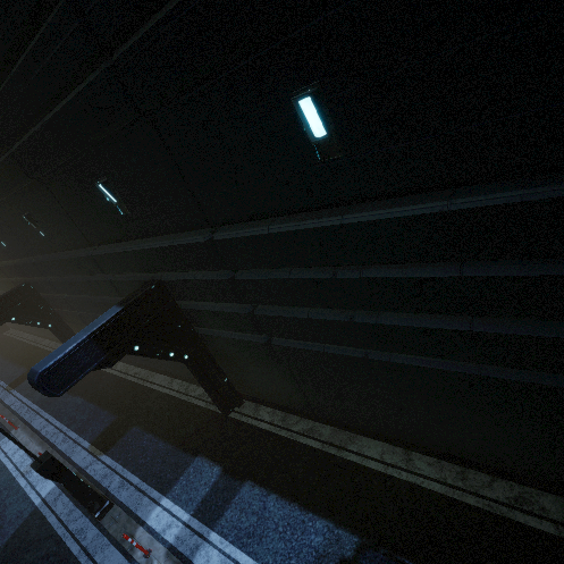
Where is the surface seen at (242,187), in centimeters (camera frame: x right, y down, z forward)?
(-66, -159, 635)

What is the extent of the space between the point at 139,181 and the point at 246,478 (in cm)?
767

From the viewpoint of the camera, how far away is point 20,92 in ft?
26.6

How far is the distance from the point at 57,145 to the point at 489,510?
1174 centimetres

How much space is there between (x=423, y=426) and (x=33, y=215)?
13590mm

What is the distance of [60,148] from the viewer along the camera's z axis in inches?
338

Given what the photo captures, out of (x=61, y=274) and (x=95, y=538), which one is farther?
(x=61, y=274)

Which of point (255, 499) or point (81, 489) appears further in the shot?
point (81, 489)

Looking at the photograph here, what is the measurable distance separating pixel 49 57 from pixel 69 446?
12947mm

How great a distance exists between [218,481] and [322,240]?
7.54 meters

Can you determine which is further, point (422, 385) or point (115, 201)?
point (115, 201)

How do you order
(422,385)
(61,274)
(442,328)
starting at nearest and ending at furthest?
(442,328)
(422,385)
(61,274)

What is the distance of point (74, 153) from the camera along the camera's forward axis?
28.0ft

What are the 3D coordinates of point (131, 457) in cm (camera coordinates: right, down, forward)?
(-493, 579, 1183)

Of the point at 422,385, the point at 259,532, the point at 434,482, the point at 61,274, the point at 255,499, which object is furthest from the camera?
the point at 61,274

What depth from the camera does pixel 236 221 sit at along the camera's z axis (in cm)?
731

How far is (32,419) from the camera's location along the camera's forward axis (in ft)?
55.4

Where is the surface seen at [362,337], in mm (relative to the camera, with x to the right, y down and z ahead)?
(1488, 1028, 6536)

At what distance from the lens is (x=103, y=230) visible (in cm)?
1045

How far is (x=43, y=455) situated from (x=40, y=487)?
14.6ft

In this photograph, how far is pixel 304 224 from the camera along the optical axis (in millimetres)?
5791

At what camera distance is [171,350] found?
10164 mm

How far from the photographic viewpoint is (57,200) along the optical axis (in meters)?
11.0
